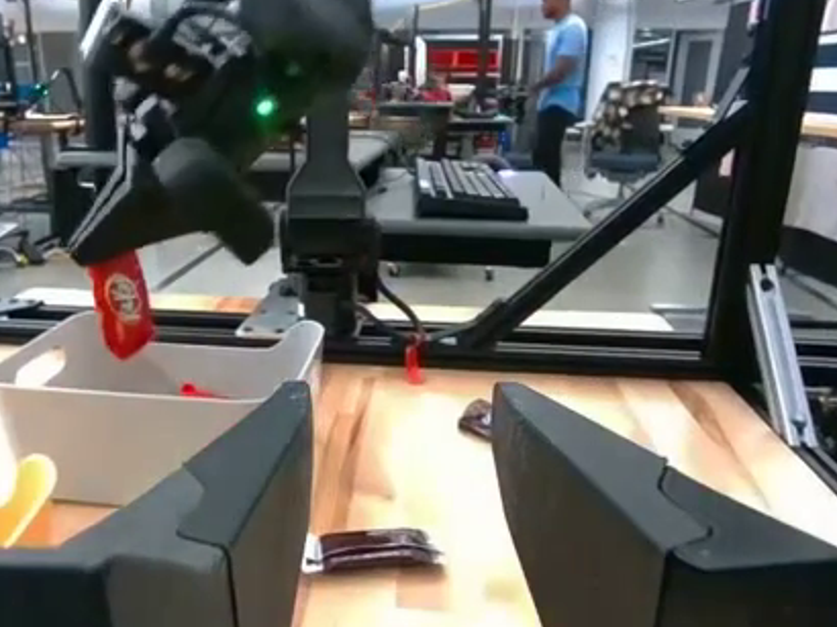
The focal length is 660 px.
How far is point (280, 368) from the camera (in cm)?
49.4
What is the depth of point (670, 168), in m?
0.541
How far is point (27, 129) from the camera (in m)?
3.808
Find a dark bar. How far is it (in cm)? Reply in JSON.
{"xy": [731, 331], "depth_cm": 56.2}
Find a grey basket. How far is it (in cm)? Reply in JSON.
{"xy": [105, 417], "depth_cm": 37.6}
